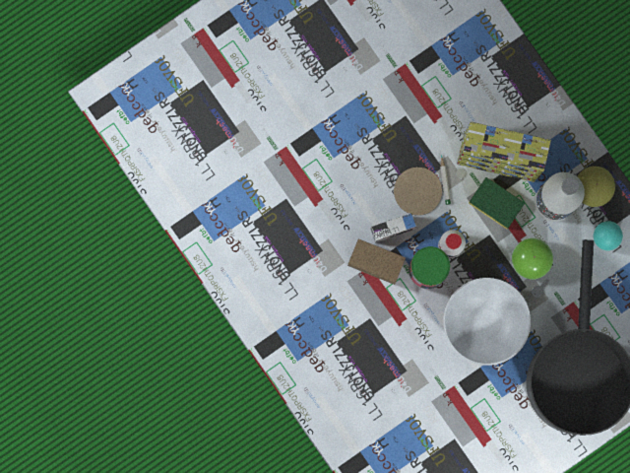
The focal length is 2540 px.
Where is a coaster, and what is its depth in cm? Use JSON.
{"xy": [417, 191], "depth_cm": 490.6}
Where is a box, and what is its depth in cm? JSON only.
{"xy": [503, 152], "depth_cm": 469.6}
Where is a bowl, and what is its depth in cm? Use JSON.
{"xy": [486, 321], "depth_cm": 488.5}
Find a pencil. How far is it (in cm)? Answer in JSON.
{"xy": [445, 182], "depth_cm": 490.2}
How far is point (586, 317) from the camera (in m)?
4.77
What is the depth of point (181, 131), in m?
4.92
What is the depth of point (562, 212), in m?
4.72
